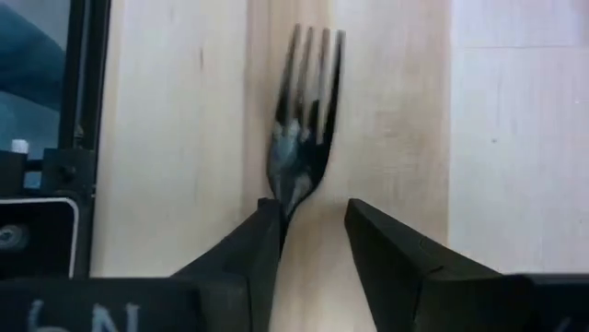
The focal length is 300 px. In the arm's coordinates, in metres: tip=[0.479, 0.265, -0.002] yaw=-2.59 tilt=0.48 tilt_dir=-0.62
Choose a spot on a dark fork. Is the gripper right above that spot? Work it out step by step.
Dark fork: pixel (299, 152)
Where the gripper would land: (321, 214)
Error right in the image: about -0.005 m
Error up in the image: about 0.021 m
Image right, in the arm's axes = (cos(yaw), sin(yaw)) = (cos(-2.59), sin(-2.59)) = (-0.852, -0.524)
Image up, in the arm's axes = (-sin(yaw), cos(yaw)) = (0.524, -0.852)
Move = error right * image right + error up * image up = -0.005 * (-0.852, -0.524) + 0.021 * (0.524, -0.852) = (0.015, -0.015) m
Target = tip + move = (0.479, 0.265) + (0.015, -0.015) = (0.494, 0.250) m
Distance to move = sqrt(0.015^2 + (-0.015)^2) = 0.021 m
Lined up (within 0.02 m)? 0.021 >= 0.02, so no
